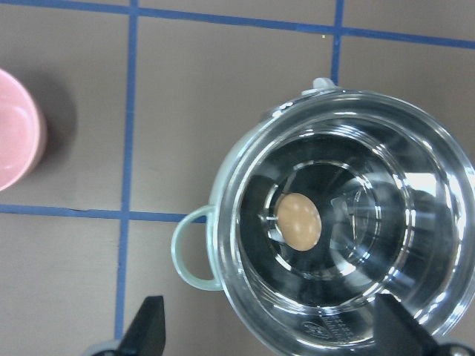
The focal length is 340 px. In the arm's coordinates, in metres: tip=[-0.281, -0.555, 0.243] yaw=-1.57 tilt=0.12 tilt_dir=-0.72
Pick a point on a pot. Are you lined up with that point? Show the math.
Pot: at (232, 256)
Going straight down, the gripper lands at: (243, 245)
Offset right in the image: about -0.010 m
Offset up in the image: about -0.006 m
Image right, in the arm's axes = (cos(yaw), sin(yaw)) = (cos(-1.57), sin(-1.57)) = (0.001, -1.000)
Image up, in the arm's axes = (-sin(yaw), cos(yaw)) = (1.000, 0.001)
Move = offset right * image right + offset up * image up = -0.010 * (0.001, -1.000) + (-0.006) * (1.000, 0.001) = (-0.006, 0.010) m
New position = tip + move = (-0.281, -0.555) + (-0.006, 0.010) = (-0.287, -0.545) m
Distance to move = sqrt((-0.006)^2 + 0.010^2) = 0.012 m
Lined up (within 0.02 m)? 0.012 < 0.02, so yes
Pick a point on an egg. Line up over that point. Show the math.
Egg: at (298, 221)
Going straight down, the gripper lands at: (243, 245)
Offset right in the image: about 0.058 m
Offset up in the image: about 0.013 m
Image right, in the arm's axes = (cos(yaw), sin(yaw)) = (cos(-1.57), sin(-1.57)) = (0.001, -1.000)
Image up, in the arm's axes = (-sin(yaw), cos(yaw)) = (1.000, 0.001)
Move = offset right * image right + offset up * image up = 0.058 * (0.001, -1.000) + 0.013 * (1.000, 0.001) = (0.013, -0.058) m
New position = tip + move = (-0.281, -0.555) + (0.013, -0.058) = (-0.268, -0.613) m
Distance to move = sqrt(0.013^2 + (-0.058)^2) = 0.059 m
Lined up to begin with (within 0.02 m)? 0.059 >= 0.02, so no
